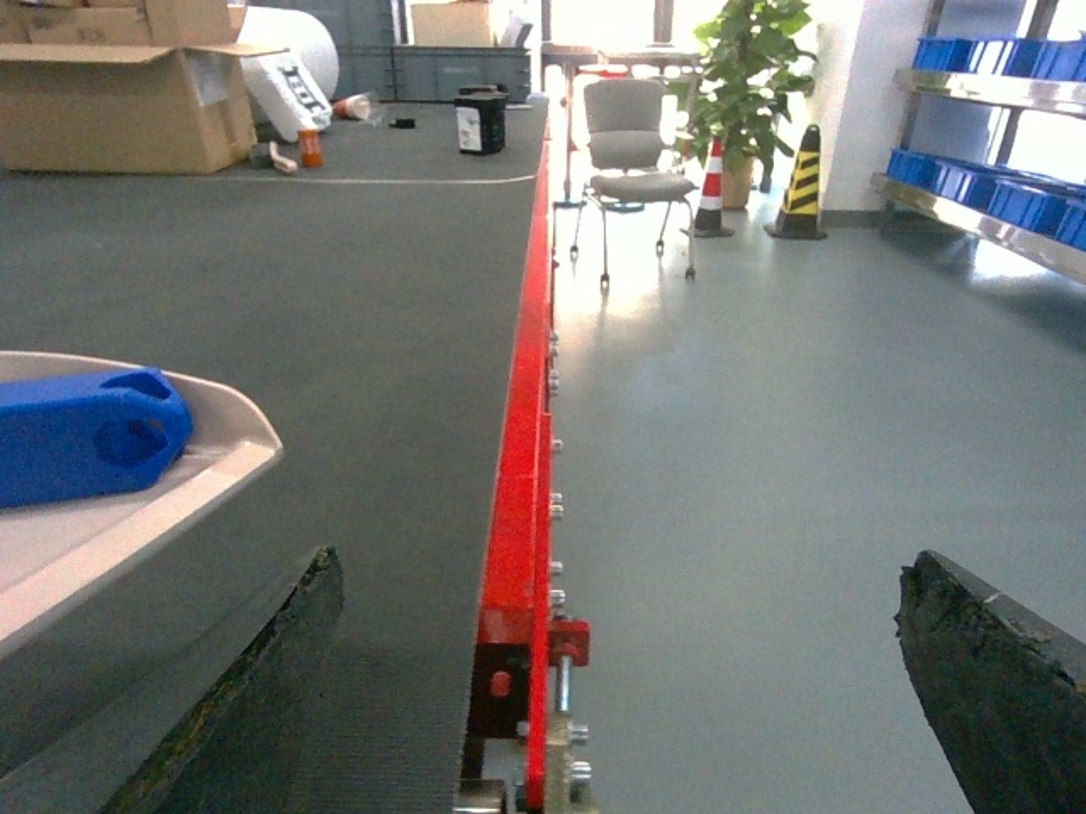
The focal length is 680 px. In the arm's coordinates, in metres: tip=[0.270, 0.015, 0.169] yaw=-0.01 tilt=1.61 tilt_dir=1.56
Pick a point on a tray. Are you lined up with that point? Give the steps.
Tray: at (134, 499)
Spot straight below the gripper: below the image
Gap right in the image ≈ -0.189 m
Gap up in the image ≈ 0.152 m
Image right, in the arm's axes = (cos(yaw), sin(yaw)) = (cos(-0.01), sin(-0.01)) = (1.000, -0.010)
Image up, in the arm's axes = (-sin(yaw), cos(yaw)) = (0.010, 1.000)
Move = gap right · image right + gap up · image up = -0.189 · (1.000, -0.010) + 0.152 · (0.010, 1.000) = (-0.187, 0.154) m
Goal = tip + move = (0.270, 0.015) + (-0.187, 0.154) = (0.083, 0.169) m
Length of the move = √((-0.187)² + 0.154²) = 0.242 m
Lined up (within 0.02 m)? 0.242 ≥ 0.02, so no
